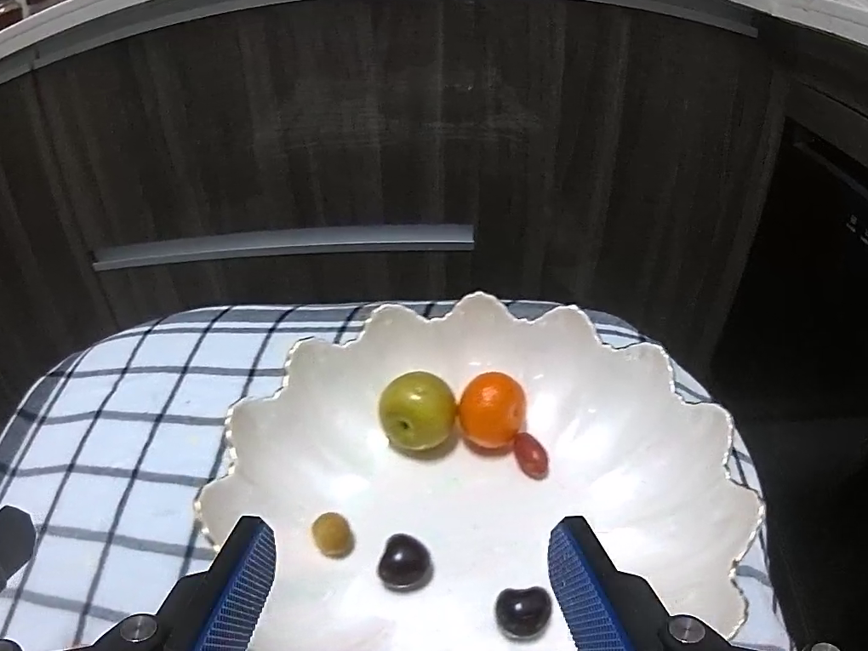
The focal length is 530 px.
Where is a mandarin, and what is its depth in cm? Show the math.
Pixel: (493, 410)
Opposite edges: (492, 371), (492, 452)
Apparent span = 452 - 371 = 81 px
Physical span ≈ 4.9 cm
Depth = focal length × physical span / apparent span = 530 × 4.9 / 81 = 32.1 cm
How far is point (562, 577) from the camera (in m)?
0.106
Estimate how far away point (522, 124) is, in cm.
56.3
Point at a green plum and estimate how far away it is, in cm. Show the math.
Pixel: (419, 410)
Opposite edges: (417, 372), (417, 454)
Apparent span = 454 - 372 = 82 px
Physical span ≈ 5.0 cm
Depth = focal length × physical span / apparent span = 530 × 5.0 / 82 = 32.3 cm
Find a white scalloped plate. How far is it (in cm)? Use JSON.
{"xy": [676, 527], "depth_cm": 25.6}
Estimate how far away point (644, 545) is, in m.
0.264
